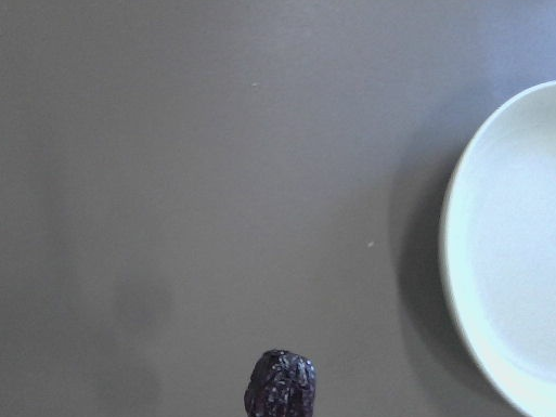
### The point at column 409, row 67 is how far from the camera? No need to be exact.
313 mm

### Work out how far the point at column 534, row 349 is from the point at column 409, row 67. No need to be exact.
182 mm

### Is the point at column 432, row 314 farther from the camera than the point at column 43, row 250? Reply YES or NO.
YES

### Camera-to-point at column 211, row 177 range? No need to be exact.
264 mm

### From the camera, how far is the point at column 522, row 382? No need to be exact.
285 mm

